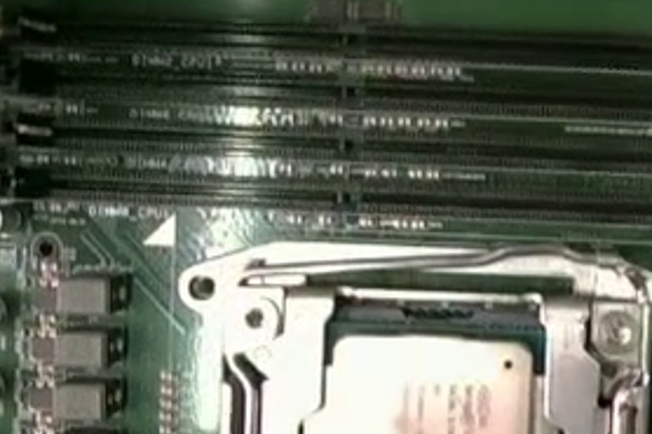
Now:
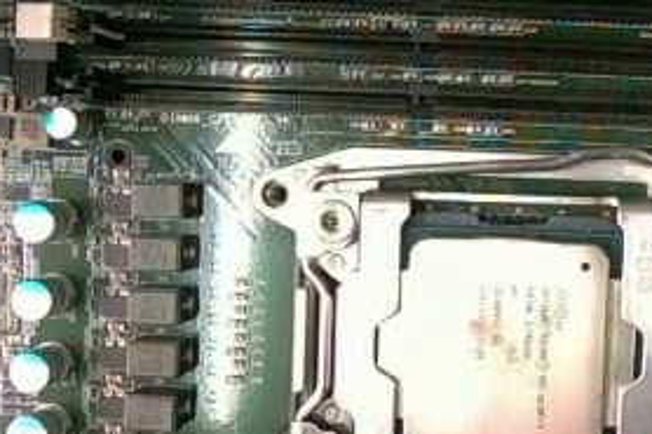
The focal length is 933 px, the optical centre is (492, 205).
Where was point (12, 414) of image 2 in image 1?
out of view
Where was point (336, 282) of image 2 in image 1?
[262, 376]
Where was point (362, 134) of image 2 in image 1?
[289, 228]
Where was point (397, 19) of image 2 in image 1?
[323, 114]
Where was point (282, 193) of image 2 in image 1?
[209, 287]
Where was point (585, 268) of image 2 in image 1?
[507, 366]
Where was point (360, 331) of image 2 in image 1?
[284, 427]
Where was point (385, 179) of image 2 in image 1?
[311, 274]
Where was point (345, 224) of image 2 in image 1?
[270, 319]
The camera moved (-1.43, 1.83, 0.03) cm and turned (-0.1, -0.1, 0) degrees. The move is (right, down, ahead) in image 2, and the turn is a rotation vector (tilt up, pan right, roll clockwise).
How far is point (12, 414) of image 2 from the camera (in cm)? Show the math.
In image 1: out of view, so can't triangulate
Depth ≈ 18.6 cm
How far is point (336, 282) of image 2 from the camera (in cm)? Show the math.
In image 1: (262, 376)
Lens distortion: small
Corrected for the turn = (262, 376) rotated by (0.1, 0.1, 0) degrees = (264, 374)
Disparity in y = 374 - 282 = 92 px
Pixels from centre = 374 - 205 = 169 px
Depth = (focal length · move down - pixels from centre · move ahead) / disparity = (933 · 1.83 - 169 · 0.03) / 92 = (1707.39 - 5.07) / 92 = 1702.32 / 92 = 18.5 cm
